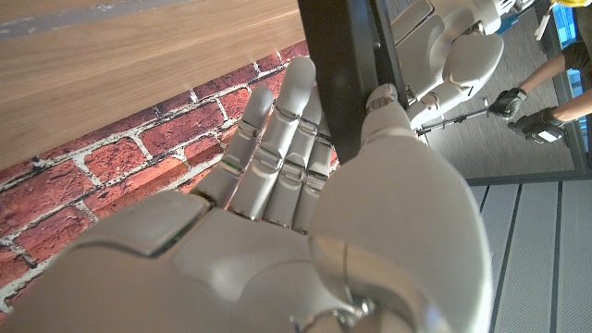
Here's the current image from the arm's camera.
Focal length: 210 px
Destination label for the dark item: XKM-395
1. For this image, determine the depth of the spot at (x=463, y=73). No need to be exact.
Looks like 8 inches.
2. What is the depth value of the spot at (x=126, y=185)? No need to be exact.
It's roughly 16 inches from the lens.
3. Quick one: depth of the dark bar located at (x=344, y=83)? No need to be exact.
Estimated at 4 inches.
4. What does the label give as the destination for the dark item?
XKM-395
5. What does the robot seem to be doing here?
Handling a dark, bar-like object
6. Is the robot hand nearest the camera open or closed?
The hand is open, with its fingers extended.
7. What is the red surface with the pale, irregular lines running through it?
A brick or brick-patterned surface
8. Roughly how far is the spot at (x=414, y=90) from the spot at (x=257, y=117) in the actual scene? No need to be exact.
It's about 8 inches.
